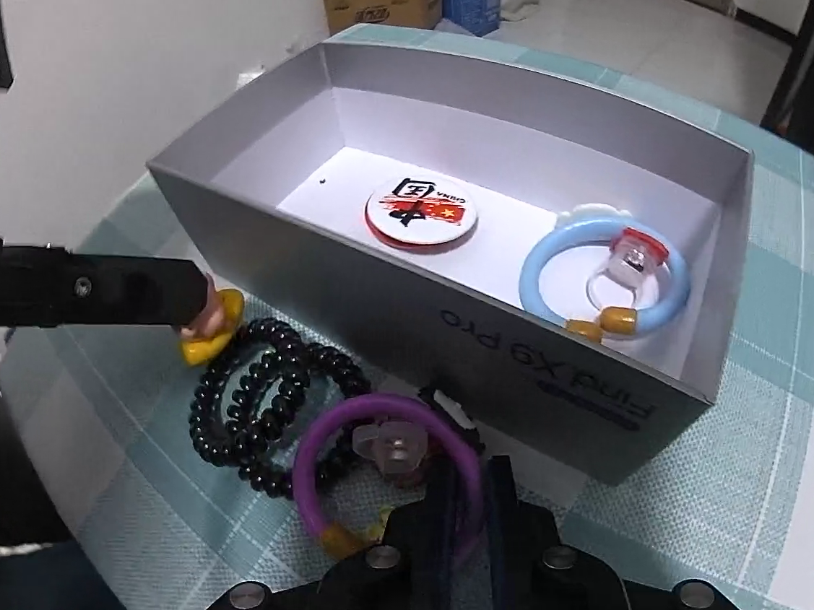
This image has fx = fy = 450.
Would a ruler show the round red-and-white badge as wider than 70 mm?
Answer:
No
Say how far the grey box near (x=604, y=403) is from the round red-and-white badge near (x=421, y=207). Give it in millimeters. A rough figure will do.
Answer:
108 mm
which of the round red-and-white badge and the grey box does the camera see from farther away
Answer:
The round red-and-white badge
